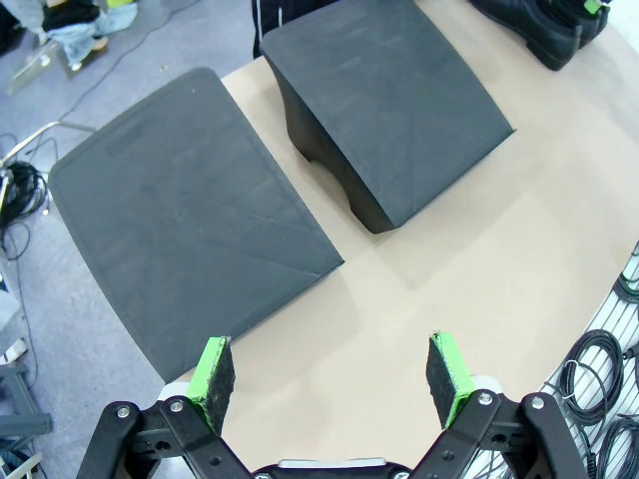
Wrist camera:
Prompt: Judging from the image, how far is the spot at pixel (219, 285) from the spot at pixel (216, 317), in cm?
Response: 3.0 centimetres

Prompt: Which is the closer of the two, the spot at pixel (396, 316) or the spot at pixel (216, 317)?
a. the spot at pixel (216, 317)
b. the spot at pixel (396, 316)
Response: a

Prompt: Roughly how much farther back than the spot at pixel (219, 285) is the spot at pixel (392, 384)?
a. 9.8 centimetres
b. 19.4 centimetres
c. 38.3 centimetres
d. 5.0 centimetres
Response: d

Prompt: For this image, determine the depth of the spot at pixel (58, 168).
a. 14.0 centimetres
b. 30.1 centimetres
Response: b

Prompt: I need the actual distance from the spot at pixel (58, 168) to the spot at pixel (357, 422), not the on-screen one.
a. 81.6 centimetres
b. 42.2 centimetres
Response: b

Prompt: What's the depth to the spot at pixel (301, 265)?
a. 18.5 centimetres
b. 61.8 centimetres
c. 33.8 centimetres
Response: c

